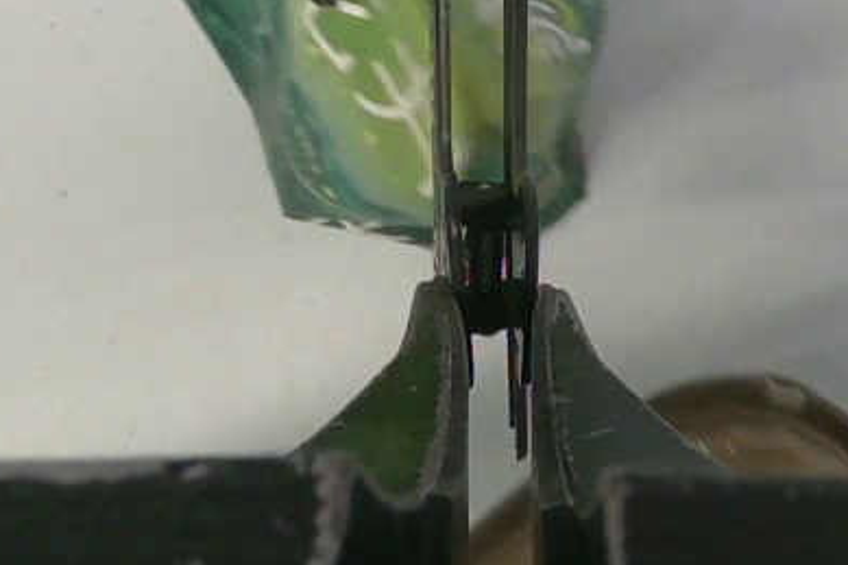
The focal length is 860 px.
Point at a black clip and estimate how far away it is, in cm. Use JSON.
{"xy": [487, 221], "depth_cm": 14.5}
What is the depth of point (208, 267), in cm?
37.9
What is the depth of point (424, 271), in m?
0.371
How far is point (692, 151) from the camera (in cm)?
36.7
